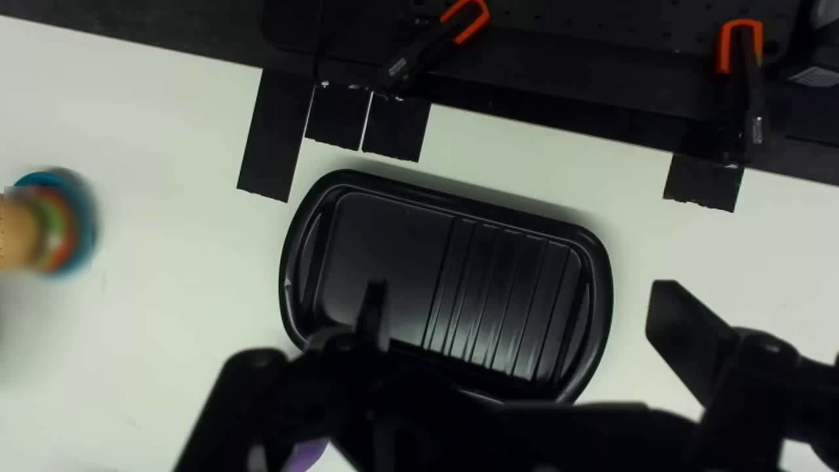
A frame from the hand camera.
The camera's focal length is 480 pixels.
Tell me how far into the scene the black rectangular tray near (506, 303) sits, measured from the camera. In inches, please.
15.2
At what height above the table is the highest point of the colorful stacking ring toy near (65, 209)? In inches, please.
1.4
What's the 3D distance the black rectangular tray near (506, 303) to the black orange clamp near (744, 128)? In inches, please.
8.5
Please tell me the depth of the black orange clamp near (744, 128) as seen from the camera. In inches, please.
13.7
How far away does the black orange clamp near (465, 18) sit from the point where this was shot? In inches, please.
15.3
